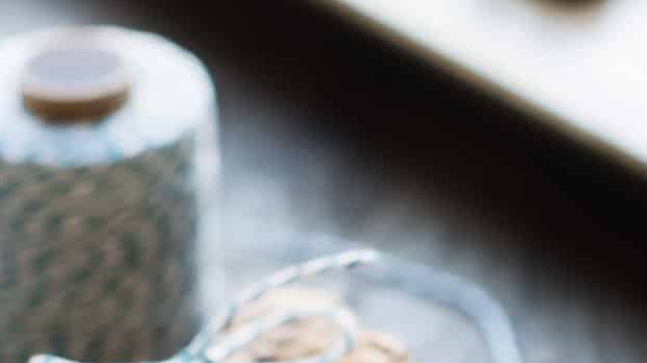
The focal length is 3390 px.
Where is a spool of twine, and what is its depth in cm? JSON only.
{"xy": [81, 196], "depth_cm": 66.2}
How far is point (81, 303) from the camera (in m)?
0.680
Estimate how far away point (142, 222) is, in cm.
67.4
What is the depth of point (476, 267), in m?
0.734
